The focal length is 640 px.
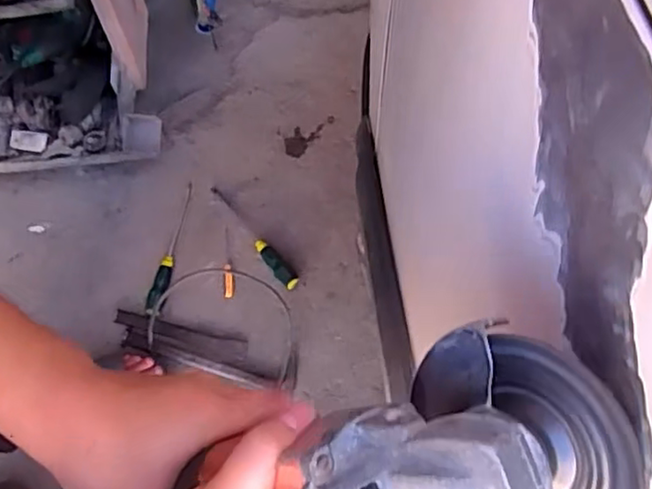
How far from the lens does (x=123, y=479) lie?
1.092 feet

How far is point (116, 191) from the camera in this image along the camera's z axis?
122.4 centimetres

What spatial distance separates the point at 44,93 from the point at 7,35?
115mm

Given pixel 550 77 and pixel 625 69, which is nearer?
pixel 625 69

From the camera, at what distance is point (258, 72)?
1.25 m

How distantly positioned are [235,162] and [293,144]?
0.12 metres

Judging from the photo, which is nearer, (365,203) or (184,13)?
(365,203)

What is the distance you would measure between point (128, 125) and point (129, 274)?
10.70 inches

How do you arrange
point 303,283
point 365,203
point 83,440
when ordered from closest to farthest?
point 83,440, point 365,203, point 303,283

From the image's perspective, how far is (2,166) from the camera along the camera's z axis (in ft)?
3.66

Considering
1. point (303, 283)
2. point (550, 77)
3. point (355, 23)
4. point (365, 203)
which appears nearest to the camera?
point (550, 77)

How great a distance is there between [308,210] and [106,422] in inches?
33.77

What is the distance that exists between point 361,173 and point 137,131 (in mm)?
642

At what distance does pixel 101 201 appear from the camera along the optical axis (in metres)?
1.22

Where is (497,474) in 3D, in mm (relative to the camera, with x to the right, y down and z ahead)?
(60, 80, 223)

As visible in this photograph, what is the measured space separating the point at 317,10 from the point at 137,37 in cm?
37.0

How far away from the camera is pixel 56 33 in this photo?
3.661ft

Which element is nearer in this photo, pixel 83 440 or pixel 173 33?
pixel 83 440

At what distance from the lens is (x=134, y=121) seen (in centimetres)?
111.2

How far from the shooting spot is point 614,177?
0.25m

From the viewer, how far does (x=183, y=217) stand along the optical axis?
120.4 cm

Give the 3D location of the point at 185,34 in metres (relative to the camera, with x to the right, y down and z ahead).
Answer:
(-0.284, -0.425, 1.308)

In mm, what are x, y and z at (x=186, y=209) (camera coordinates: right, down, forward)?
(-260, -65, 1205)
